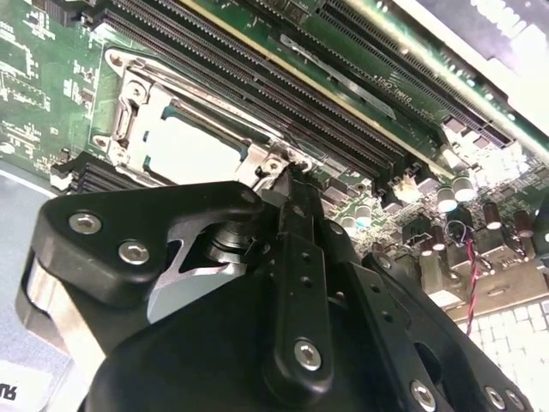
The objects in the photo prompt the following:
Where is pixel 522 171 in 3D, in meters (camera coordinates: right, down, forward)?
(0.109, -0.015, 0.147)

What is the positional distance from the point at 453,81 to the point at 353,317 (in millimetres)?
57

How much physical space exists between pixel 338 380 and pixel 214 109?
0.119m

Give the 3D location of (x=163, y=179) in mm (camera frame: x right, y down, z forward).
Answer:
(-60, -13, 187)

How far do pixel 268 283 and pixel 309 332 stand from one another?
21 millimetres

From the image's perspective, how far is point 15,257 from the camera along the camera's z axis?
192mm

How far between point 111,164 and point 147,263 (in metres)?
0.146

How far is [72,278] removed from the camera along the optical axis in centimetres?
6.8

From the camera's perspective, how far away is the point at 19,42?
0.146m

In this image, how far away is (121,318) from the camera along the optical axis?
67mm

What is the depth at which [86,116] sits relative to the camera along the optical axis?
0.561 ft

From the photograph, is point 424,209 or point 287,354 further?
point 424,209

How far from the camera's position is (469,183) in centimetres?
15.2

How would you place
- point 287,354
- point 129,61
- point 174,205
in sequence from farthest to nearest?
1. point 129,61
2. point 174,205
3. point 287,354

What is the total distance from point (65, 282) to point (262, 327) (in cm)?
4.1

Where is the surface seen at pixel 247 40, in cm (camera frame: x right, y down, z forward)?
(-0.7, -4.5, 9.3)

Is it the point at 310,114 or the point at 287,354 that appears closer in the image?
the point at 287,354

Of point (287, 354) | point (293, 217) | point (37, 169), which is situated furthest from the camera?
point (37, 169)

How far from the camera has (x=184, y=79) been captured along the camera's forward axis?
14.3cm

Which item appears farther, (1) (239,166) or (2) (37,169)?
(2) (37,169)

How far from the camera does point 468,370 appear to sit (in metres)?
0.080

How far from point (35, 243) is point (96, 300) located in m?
0.018

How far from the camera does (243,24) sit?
0.320ft
